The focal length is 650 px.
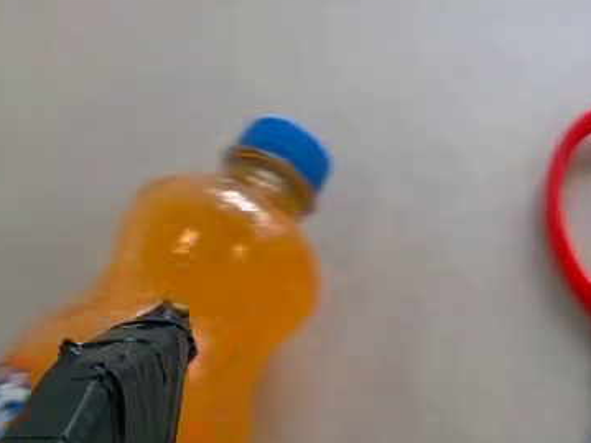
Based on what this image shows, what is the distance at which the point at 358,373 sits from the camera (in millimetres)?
174

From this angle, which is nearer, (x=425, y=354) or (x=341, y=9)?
(x=425, y=354)

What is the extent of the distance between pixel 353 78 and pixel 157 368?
0.578ft

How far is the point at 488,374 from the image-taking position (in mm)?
167

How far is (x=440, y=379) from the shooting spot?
16.9cm

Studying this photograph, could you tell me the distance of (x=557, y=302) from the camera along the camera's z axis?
0.176 metres

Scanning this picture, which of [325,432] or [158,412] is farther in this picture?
[325,432]

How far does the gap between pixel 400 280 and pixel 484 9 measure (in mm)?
125

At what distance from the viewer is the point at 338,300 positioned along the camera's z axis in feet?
0.618

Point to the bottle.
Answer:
[213,277]

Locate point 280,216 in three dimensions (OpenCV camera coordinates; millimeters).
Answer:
(-4, -1, 169)

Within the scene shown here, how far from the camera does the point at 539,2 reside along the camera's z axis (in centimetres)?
25.1

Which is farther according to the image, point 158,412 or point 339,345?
point 339,345

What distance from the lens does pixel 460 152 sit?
21.3 centimetres

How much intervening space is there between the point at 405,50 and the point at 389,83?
0.059ft

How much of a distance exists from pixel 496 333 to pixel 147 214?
0.098m

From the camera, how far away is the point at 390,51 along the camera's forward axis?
0.814 feet

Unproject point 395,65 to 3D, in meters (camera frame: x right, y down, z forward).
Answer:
(0.037, -0.057, 0.243)
